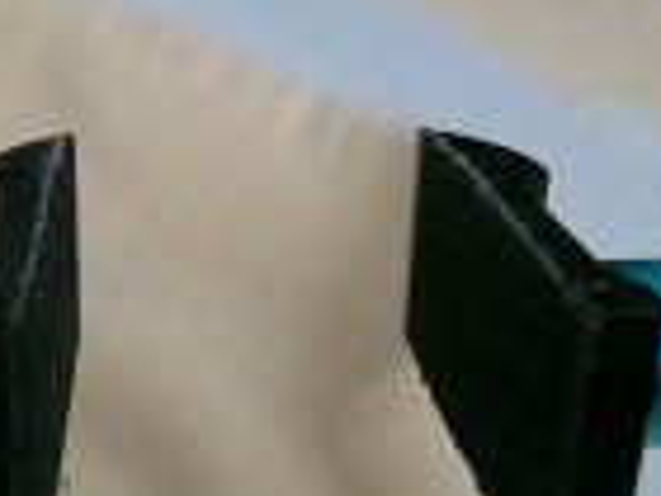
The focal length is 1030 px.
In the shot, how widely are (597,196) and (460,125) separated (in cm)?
3.7

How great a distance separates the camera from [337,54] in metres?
0.275

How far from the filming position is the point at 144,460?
21.5 centimetres

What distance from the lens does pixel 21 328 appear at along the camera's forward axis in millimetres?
76

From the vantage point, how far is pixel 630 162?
0.273m

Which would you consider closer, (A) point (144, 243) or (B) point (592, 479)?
(B) point (592, 479)

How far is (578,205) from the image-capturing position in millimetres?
265

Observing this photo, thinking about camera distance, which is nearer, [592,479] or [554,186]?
[592,479]

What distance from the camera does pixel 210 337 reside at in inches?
9.04

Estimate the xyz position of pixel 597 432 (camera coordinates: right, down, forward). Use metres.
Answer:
(0.019, 0.014, 0.082)

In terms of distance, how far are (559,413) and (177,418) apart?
0.147 meters

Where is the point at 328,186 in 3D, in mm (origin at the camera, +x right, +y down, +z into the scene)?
(-1, -15, 251)

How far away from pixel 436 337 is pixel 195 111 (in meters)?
0.160

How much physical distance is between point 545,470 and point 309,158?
0.173 meters

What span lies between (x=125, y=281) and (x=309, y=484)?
6.1cm

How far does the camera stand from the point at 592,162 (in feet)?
0.892

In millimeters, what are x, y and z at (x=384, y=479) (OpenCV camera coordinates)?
(10, 47, 218)

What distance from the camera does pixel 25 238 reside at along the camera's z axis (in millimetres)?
85

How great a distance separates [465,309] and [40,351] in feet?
0.134

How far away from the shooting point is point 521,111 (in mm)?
275
